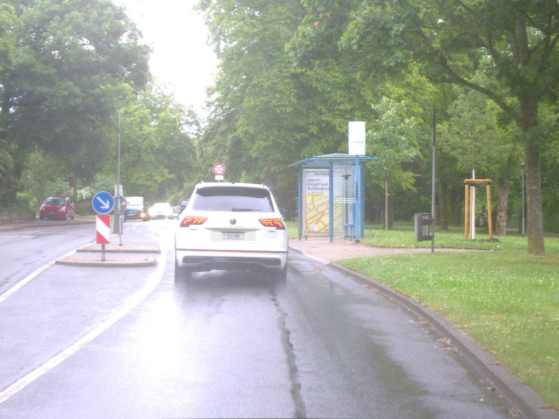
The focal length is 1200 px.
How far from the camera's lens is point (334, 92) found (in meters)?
48.7

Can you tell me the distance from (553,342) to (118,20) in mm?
58175

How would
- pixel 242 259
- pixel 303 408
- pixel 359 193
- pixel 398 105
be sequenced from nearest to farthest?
pixel 303 408
pixel 242 259
pixel 359 193
pixel 398 105

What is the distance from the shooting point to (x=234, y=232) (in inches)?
711

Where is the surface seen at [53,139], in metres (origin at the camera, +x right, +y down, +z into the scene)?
(-14.10, -4.38, 74.62)

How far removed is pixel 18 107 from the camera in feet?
227

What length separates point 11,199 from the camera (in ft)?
219

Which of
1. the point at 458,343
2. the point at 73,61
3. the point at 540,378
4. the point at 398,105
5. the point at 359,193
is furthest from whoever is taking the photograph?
the point at 73,61

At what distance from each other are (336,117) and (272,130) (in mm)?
2646

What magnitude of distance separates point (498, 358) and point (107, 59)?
62505mm

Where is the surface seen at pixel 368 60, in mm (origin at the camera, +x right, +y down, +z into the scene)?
(1834, -3047, 24595)

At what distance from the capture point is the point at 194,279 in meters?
18.4

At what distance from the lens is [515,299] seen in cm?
1561

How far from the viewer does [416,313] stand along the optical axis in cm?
1550

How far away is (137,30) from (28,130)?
842cm

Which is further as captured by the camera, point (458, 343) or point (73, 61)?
point (73, 61)

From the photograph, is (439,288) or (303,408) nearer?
(303,408)

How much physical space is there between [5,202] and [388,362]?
180 feet

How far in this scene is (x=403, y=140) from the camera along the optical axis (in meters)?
41.7

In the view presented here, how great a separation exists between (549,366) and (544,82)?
555 inches

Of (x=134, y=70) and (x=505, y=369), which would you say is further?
(x=134, y=70)

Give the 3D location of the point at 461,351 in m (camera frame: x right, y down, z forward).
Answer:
(1.78, 1.37, 11.70)

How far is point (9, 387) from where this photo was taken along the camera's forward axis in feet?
29.5
